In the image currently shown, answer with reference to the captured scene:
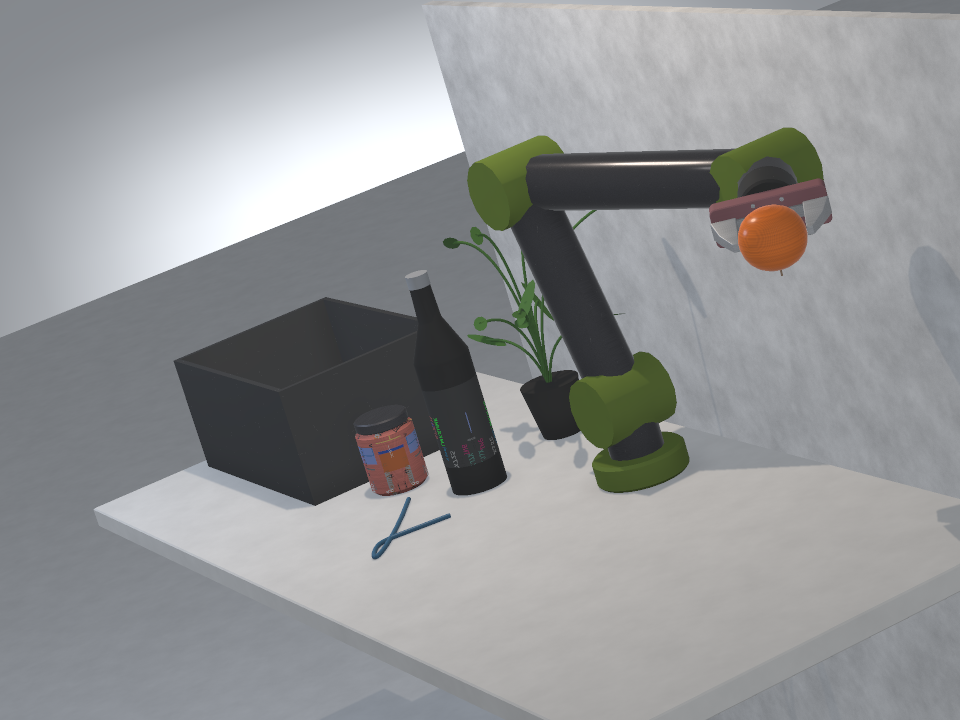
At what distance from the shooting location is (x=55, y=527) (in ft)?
21.970

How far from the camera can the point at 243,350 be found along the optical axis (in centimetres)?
447.5

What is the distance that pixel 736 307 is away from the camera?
4.095m

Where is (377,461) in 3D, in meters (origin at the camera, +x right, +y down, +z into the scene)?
(-0.138, 0.137, 4.073)

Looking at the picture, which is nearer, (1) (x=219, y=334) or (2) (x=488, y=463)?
(2) (x=488, y=463)

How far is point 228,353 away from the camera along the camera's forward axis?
175.76 inches

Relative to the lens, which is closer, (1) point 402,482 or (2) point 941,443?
(2) point 941,443

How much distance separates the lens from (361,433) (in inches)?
160.41

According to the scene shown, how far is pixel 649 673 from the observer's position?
10.639ft

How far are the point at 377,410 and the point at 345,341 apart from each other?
1.357 ft

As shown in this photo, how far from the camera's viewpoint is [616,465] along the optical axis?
3.826 metres

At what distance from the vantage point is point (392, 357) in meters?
4.175

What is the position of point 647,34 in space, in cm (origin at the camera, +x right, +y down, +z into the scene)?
(22.3, -43.4, 402.4)

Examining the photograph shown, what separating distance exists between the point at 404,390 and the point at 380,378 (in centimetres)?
4.2

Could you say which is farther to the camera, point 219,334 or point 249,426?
point 219,334

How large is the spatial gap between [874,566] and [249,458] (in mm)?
1229

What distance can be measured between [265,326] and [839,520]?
1243mm
